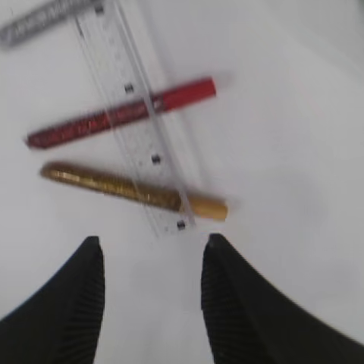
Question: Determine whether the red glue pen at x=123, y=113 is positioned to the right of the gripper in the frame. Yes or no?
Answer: no

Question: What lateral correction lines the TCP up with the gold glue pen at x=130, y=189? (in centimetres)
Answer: left 1.1

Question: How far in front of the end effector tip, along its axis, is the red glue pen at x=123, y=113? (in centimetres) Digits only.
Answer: 13.4

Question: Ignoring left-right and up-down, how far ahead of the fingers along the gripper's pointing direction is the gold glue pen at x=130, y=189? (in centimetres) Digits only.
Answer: 12.4

